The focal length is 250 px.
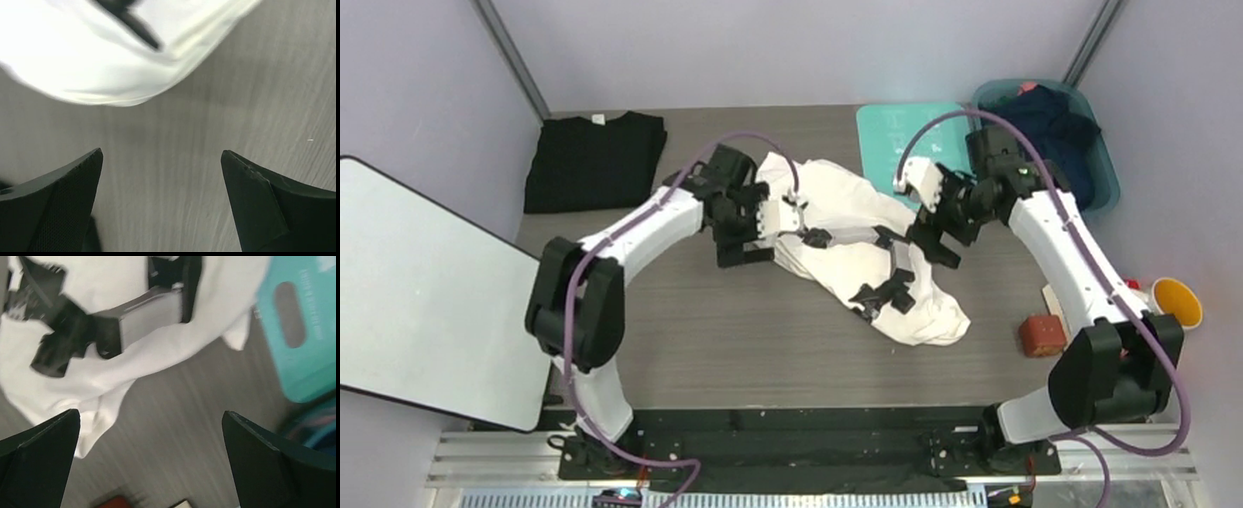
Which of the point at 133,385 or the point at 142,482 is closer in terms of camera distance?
the point at 133,385

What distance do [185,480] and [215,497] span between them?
0.062 meters

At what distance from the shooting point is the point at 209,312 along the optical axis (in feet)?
0.924

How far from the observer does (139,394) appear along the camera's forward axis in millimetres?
308

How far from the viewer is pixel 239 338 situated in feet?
0.968

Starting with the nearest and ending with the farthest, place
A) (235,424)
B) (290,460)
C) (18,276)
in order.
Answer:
(290,460)
(235,424)
(18,276)

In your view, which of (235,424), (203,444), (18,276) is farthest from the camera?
(203,444)

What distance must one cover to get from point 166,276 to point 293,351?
193mm

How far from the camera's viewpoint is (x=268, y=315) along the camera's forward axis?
1.006 feet

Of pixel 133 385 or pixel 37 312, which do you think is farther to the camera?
pixel 133 385

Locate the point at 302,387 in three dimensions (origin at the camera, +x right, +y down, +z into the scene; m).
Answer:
(0.182, 0.008, 0.349)

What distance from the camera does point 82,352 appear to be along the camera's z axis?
240 mm

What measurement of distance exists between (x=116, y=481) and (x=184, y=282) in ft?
0.875

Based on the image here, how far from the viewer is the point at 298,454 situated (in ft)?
0.274

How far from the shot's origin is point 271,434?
4.10 inches

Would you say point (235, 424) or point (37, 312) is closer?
point (235, 424)

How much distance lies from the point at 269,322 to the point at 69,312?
0.749ft

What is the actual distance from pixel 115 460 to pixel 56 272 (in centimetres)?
23.4

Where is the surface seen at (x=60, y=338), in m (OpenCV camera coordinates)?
(-0.103, -0.042, 0.238)

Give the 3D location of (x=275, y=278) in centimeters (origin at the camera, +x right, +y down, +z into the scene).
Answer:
(12.2, -11.8, 29.4)

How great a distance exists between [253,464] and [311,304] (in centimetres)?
28.1

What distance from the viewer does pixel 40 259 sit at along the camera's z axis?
0.751 feet

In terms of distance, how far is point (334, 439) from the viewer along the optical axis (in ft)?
0.969
